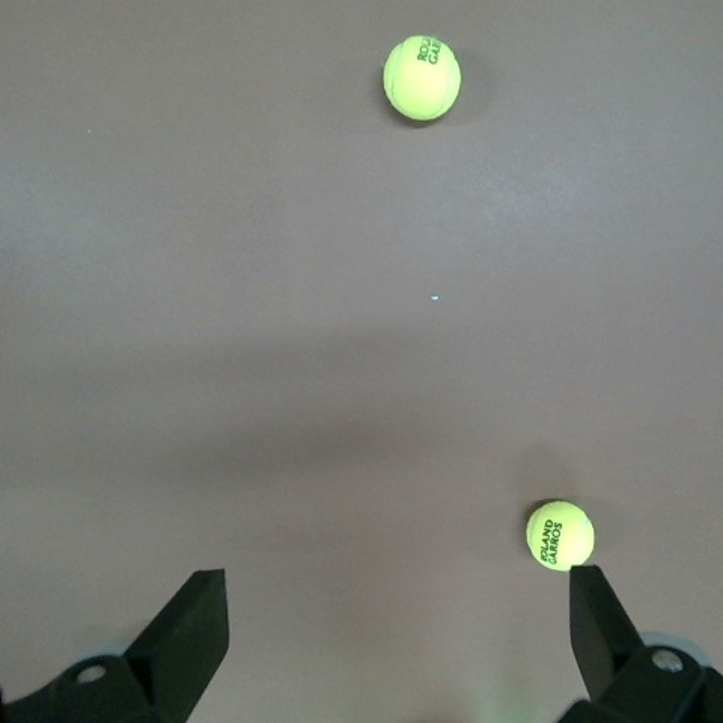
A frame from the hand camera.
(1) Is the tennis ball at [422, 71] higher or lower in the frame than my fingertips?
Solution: In the frame, the tennis ball at [422, 71] appears higher than the fingertips.
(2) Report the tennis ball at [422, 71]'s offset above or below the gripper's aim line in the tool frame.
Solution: It's 10.5 inches up.
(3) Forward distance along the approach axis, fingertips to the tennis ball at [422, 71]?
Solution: The tennis ball at [422, 71] is 14.2 inches ahead.
